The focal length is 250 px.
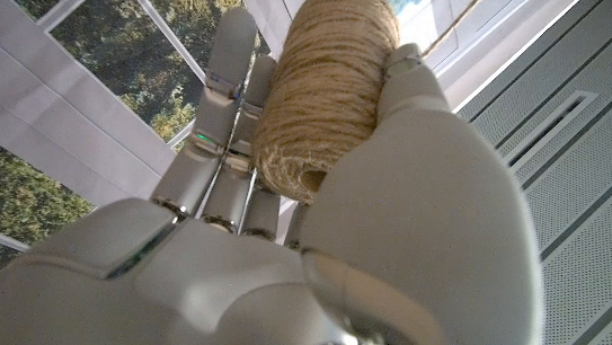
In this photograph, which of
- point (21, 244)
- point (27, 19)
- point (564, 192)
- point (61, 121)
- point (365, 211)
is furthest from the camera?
point (564, 192)

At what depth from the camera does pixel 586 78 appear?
132.2 cm

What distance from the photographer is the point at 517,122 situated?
1352mm

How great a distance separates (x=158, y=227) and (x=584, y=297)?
1.34 meters

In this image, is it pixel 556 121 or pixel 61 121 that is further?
pixel 556 121

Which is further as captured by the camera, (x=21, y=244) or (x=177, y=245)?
(x=21, y=244)

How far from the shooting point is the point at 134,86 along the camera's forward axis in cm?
36.1

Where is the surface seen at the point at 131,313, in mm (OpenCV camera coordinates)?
(-36, 27, 49)

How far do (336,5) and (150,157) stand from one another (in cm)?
42.2

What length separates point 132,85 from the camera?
1.177ft

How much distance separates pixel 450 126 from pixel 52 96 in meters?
0.47

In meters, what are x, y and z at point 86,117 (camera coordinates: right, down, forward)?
(-0.324, -0.074, 0.350)

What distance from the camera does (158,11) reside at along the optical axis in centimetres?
33.8

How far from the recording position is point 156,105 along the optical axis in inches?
15.19

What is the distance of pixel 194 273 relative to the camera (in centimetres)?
5.9

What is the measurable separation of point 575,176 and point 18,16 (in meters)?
1.69

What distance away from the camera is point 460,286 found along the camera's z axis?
0.05 m

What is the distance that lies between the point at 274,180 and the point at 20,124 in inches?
17.07

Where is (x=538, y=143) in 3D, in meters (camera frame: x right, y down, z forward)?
(1.080, -0.123, 1.246)

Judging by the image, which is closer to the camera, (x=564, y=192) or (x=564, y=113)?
(x=564, y=192)

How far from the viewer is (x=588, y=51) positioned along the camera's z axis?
1395 mm

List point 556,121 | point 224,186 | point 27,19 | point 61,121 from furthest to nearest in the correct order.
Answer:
point 556,121 → point 61,121 → point 27,19 → point 224,186
